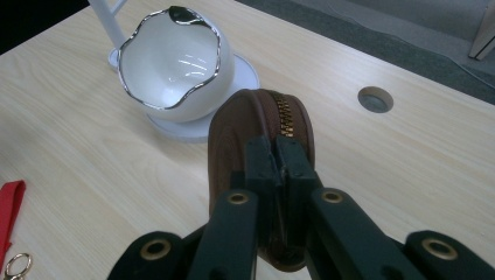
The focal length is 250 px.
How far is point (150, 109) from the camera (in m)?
0.279
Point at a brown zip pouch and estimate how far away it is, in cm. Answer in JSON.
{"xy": [262, 112], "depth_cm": 12.8}
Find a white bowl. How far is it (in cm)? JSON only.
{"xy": [175, 56], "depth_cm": 33.7}
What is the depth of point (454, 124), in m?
0.341
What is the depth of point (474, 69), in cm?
128.4
